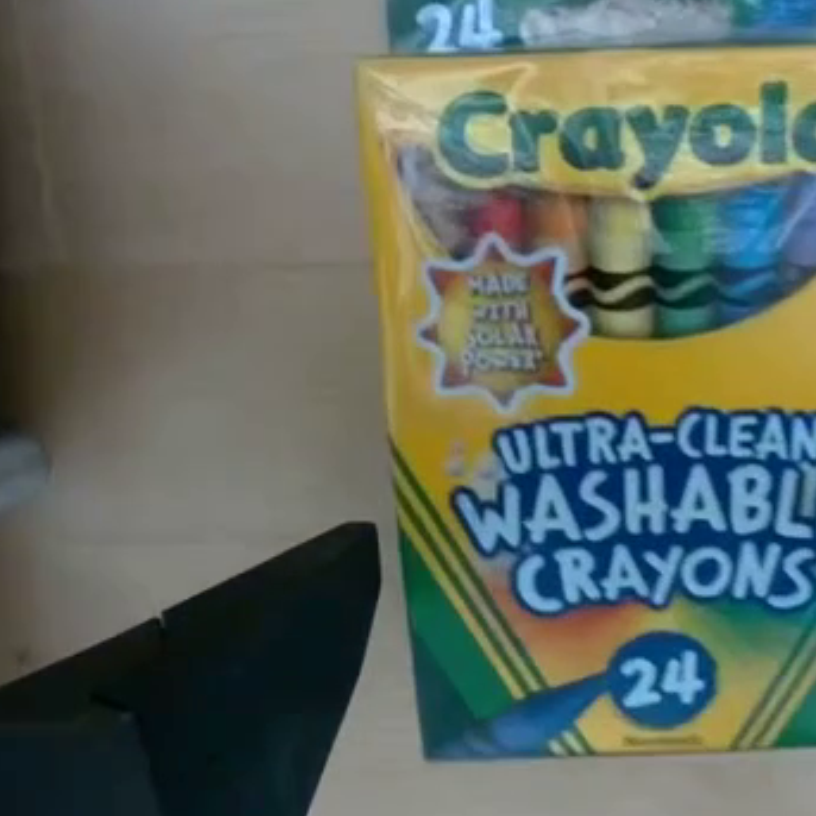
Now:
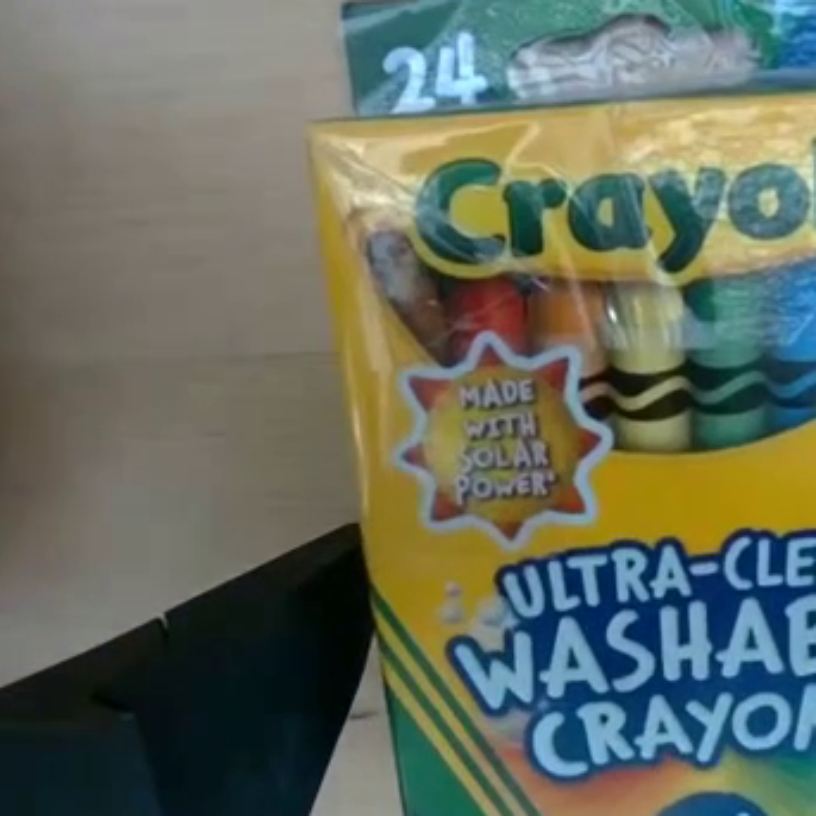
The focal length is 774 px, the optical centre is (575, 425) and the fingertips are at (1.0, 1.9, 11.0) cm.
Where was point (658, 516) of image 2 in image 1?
[625, 391]
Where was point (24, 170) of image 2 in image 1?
[118, 99]
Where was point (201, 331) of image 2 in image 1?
[257, 240]
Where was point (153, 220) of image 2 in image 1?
[222, 144]
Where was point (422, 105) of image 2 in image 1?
[446, 51]
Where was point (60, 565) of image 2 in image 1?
[132, 435]
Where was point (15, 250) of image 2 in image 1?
[107, 169]
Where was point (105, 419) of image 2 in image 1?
[176, 312]
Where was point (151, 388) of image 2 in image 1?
[216, 288]
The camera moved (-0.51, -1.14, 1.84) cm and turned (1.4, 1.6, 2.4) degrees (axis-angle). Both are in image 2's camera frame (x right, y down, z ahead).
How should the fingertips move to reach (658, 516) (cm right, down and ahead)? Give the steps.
Same point in image 1: (625, 391)
Lens distortion: small
Corrected for the turn = (625, 391) rotated by (-1.4, -1.6, -2.4) degrees = (602, 408)
Shift in y = 408 - 516 = -108 px
Pixels from centre = 408 - 425 = -17 px
Depth = (focal length × move down - pixels from centre × move ahead) / shift = (774 × (-1.14) - (-17) × 1.84) / (-108) = (-882.36 - (-31.28)) / (-108) = -851.08 / (-108) = 7.9 cm
Right of the camera = (x - centre x) × depth / focal length = (658 - 575) × 7.9 / 774 = 0.8 cm
Down from the camera = (y - centre y) × depth / focal length = (516 - 425) × 7.9 / 774 = 0.9 cm
From the fingertips = (right, down, depth) - fingertips = (0.8, 0.9, 7.9) - (1.0, 1.9, 11.0) = (-0.2, -1.0, -3.1) cm
Would closing now pinch that exact spot? no
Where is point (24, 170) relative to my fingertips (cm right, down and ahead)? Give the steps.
Same point in image 1: (118, 99)
Lens distortion: small
Corrected for the turn = (118, 99) rotated by (-1.4, -1.6, -2.4) degrees = (80, 136)
Shift in x = 80 - 24 = 56 px
Pixels from centre = 80 - 575 = -495 px
Depth = (focal length × move right - pixels from centre × move ahead) / shift = (774 × (-0.51) - (-495) × 1.84) / 56 = (-394.74 - (-910.8)) / 56 = 516.06 / 56 = 9.2 cm
Right of the camera ≈ -6.7 cm
Down from the camera ≈ -3.1 cm
From the fingertips = (right, down, depth) - fingertips = (-6.7, -3.1, 9.2) - (1.0, 1.9, 11.0) = (-7.7, -5.0, -1.8) cm
Would closing now pinch that exact spot? no
